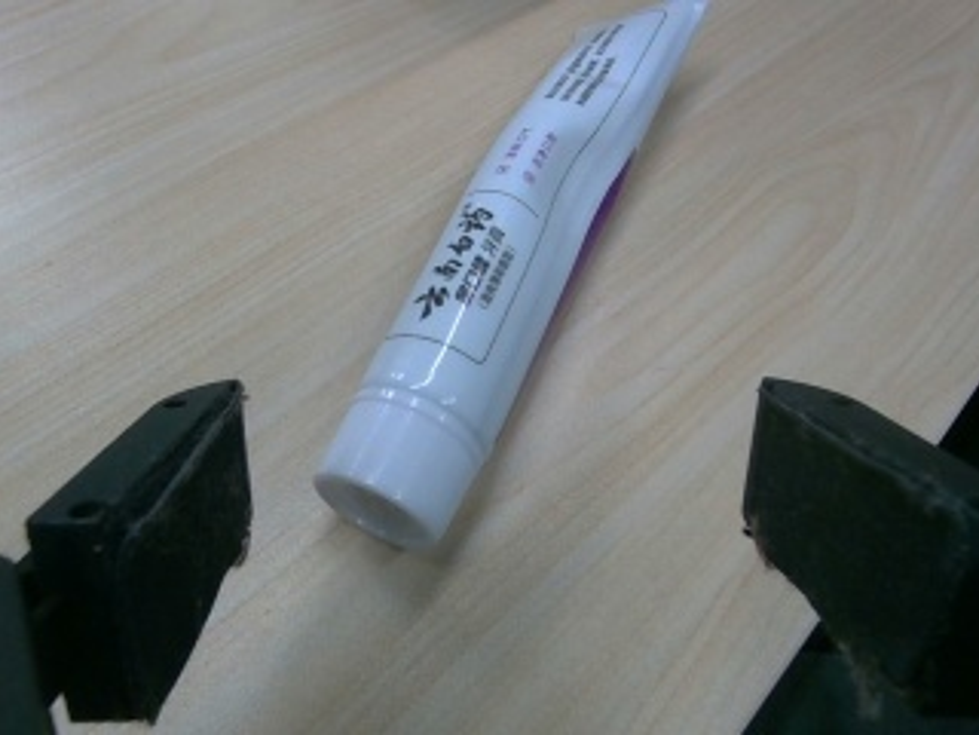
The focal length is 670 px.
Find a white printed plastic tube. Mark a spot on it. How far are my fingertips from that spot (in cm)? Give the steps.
Where the fingertips would meet: pixel (503, 412), depth: about 11.4 cm
White printed plastic tube: pixel (448, 369), depth: about 12.6 cm
Ahead = object depth - fingertip depth = 12.6 - 11.4 = 1.2 cm
Right of the fingertips: about -0.9 cm
Down from the fingertips: about -0.7 cm
Distance = sqrt(ahead^2 + right^2 + down^2) = sqrt(1.2^2 + (-0.9)^2 + (-0.7)^2) = 1.7 cm
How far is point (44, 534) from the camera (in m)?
0.060
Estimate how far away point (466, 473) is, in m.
0.124
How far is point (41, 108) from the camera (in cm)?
20.0
